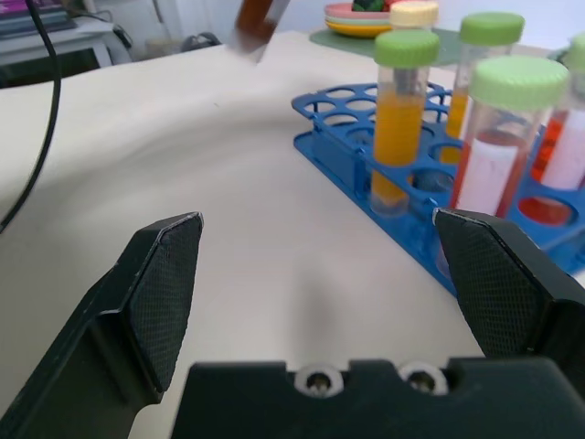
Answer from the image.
From the viewpoint of this photo, the spot at pixel (366, 321) is 188 millimeters away.
The picture puts the spot at pixel (506, 304) at a depth of 70 millimeters.
By my estimate, the spot at pixel (134, 405) is 68 millimeters from the camera.
The real-world distance between the spot at pixel (524, 305) and the spot at pixel (134, 405) is approximately 75 millimeters.
In camera coordinates, the spot at pixel (366, 339) has a depth of 179 millimeters.
The spot at pixel (211, 139) sits 374 millimeters from the camera.
